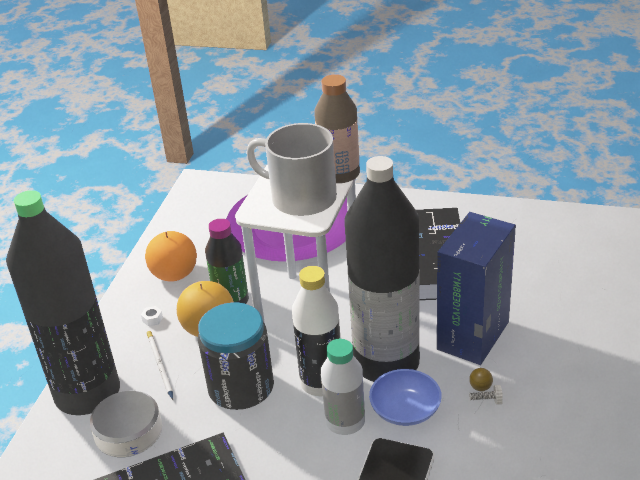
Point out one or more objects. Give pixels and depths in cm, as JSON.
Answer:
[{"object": "jar", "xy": [235, 356], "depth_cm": 116.3}]

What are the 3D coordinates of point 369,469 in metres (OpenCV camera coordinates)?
(0.058, 0.268, 1.126)

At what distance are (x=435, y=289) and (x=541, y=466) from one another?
1.044 ft

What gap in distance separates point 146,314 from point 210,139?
1.747m

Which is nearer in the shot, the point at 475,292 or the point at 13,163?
the point at 475,292

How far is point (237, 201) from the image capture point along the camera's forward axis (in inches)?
62.57

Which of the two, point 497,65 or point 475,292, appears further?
point 497,65

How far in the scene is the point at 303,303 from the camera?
115.5 cm

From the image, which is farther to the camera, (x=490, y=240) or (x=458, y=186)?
(x=458, y=186)

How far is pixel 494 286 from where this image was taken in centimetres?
120.9

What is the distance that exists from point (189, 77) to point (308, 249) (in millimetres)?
2077

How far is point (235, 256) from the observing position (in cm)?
132.5

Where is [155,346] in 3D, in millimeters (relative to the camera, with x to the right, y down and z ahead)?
(-225, 146, 1317)

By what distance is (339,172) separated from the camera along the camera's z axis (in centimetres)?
123.4

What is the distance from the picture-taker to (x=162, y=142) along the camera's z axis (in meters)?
3.064

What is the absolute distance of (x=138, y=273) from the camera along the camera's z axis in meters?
1.457

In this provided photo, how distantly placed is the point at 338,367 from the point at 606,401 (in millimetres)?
345

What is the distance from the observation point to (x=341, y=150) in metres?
1.215
